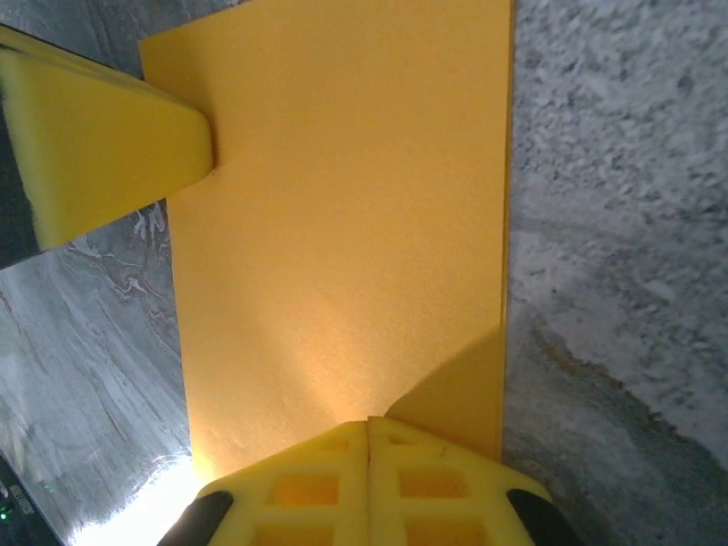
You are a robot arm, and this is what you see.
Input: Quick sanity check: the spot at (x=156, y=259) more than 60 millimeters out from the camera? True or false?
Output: True.
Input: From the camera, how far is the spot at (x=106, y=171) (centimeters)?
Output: 8.6 centimeters.
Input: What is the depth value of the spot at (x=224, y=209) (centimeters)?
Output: 10.9 centimeters.
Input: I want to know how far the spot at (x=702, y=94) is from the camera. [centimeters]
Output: 4.9 centimeters.
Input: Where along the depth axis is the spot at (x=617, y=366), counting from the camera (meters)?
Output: 0.061 meters.
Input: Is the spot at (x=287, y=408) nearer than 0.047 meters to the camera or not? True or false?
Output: False.
